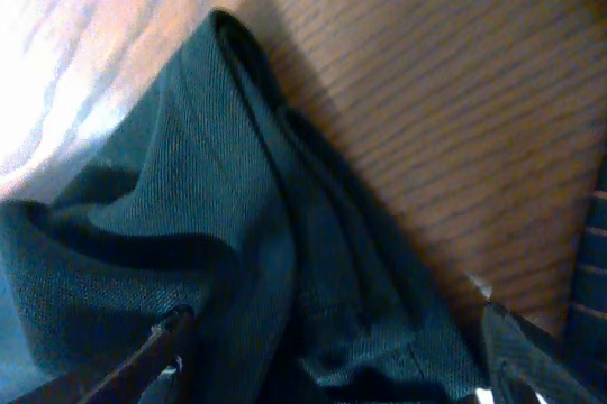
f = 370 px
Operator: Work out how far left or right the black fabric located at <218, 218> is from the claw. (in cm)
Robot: left 3.6 centimeters
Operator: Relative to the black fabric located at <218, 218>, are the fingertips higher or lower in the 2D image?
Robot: lower
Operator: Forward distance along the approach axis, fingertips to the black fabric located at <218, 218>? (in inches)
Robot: ~1.1 inches
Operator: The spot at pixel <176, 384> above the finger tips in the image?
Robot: no
